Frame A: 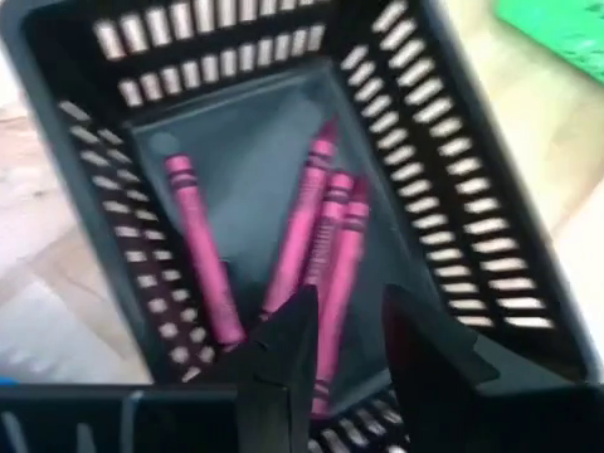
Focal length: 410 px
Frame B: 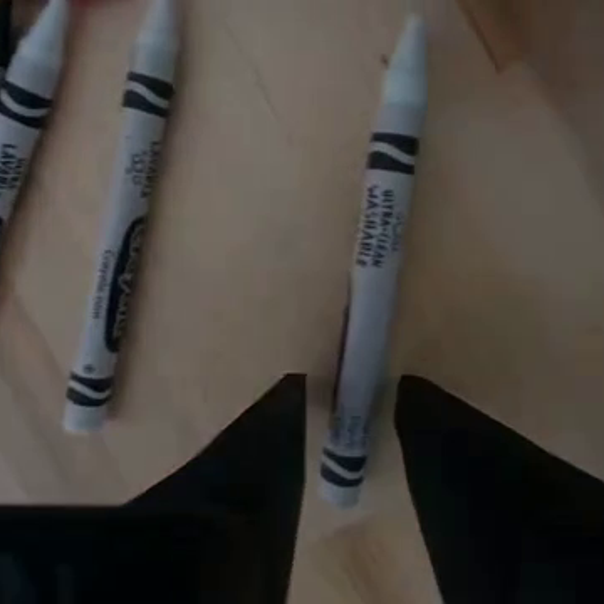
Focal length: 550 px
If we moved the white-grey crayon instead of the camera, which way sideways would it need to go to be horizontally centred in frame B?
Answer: right
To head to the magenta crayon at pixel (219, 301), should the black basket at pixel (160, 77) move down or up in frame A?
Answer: down
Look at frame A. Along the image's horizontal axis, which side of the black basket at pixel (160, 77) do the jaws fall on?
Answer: right
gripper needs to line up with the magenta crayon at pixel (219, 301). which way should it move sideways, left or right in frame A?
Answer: left
